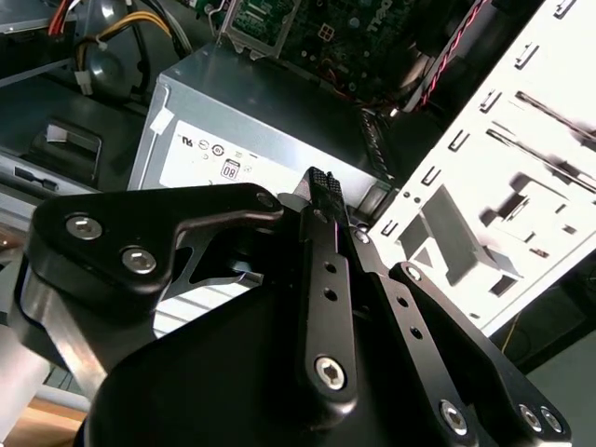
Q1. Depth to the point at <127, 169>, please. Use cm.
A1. I'd estimate 26.8 cm.

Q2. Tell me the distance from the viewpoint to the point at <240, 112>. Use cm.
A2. 19.2 cm.

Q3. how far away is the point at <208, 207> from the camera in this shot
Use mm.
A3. 99 mm from the camera.

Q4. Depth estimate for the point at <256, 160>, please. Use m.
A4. Its depth is about 0.207 m.

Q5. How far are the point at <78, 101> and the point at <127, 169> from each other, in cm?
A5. ~11.0 cm

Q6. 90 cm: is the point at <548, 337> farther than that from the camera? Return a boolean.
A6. true

